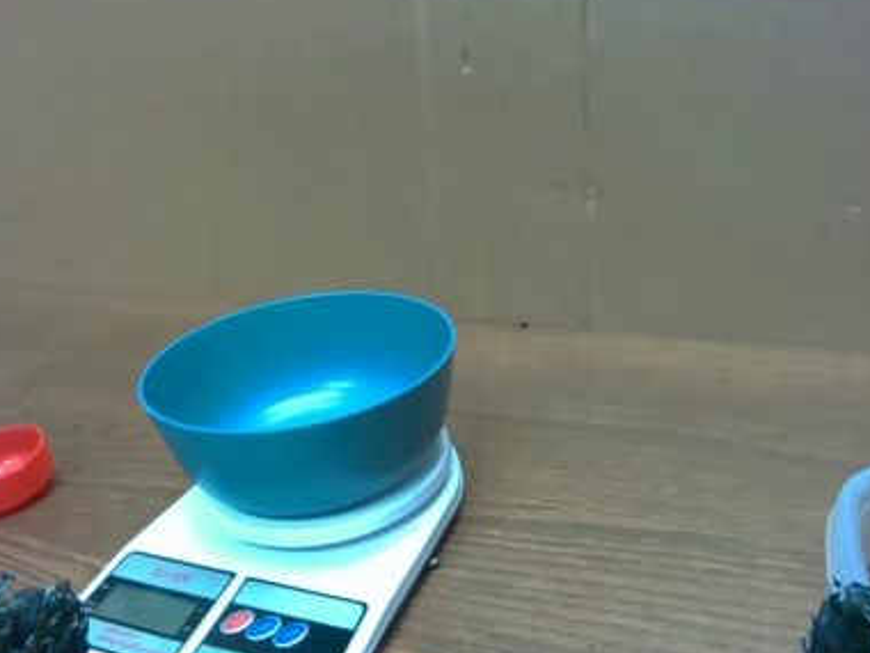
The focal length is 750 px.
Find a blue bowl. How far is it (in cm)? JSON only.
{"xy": [291, 395], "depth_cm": 47.0}
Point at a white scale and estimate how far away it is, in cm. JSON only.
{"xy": [246, 603], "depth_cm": 34.6}
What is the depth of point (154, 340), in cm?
72.3
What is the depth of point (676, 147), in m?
0.56
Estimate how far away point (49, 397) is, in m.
0.63
